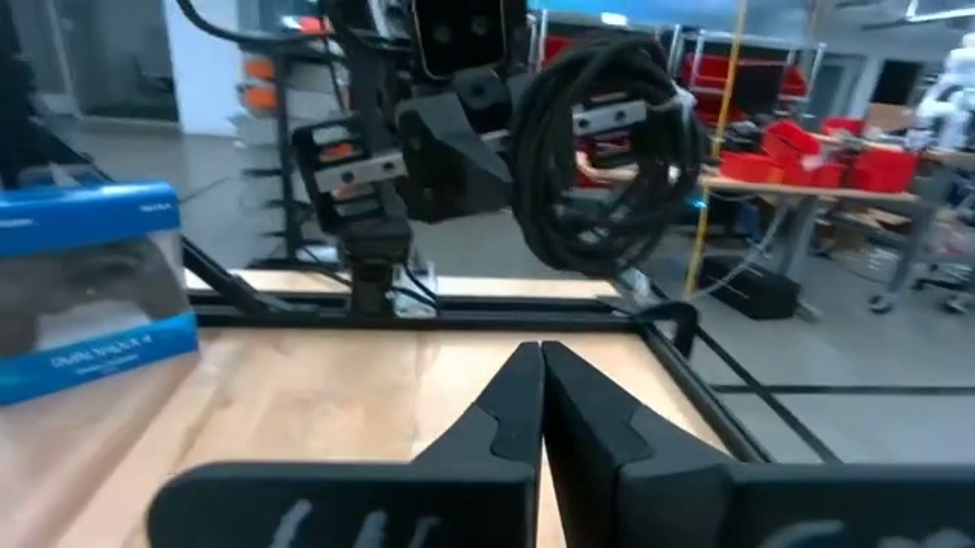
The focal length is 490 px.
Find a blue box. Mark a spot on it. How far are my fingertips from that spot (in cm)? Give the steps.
Where the fingertips would meet: pixel (536, 360), depth ~ 10.9 cm
Blue box: pixel (96, 312), depth ~ 47.7 cm
Ahead = object depth - fingertip depth = 47.7 - 10.9 = 36.8 cm
Right of the fingertips ~ -39.5 cm
Down from the fingertips ~ 1.7 cm
Straight-line distance = sqrt(ahead**2 + right**2 + down**2) = sqrt(36.8**2 + (-39.5)**2 + 1.7**2) = 54.0 cm
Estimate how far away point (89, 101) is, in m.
4.894
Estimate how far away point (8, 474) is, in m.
0.373
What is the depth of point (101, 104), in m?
4.925
